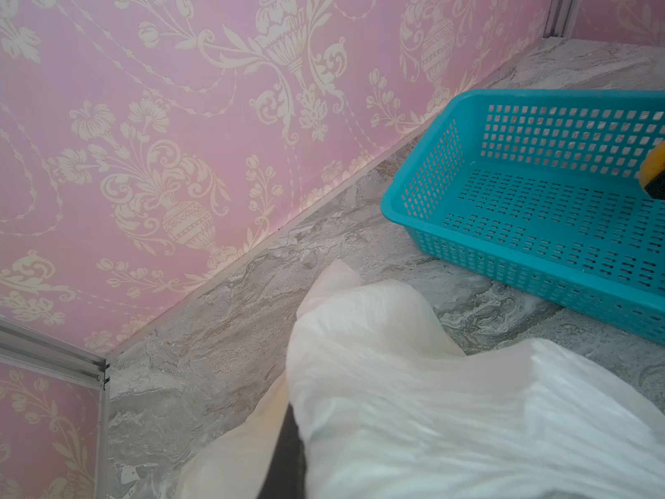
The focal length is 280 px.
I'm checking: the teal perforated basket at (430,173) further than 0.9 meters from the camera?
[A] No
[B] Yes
[A] No

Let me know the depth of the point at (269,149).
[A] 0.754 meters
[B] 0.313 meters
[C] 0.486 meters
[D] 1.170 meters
[C] 0.486 meters

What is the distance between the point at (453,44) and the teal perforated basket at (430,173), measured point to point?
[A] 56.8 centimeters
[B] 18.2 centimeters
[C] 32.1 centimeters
[C] 32.1 centimeters

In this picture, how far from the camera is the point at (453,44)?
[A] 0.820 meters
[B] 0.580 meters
[B] 0.580 meters

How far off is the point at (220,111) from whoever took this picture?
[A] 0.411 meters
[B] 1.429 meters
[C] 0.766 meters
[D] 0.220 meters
[A] 0.411 meters

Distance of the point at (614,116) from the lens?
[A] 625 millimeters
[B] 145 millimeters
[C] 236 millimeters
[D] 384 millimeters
[D] 384 millimeters

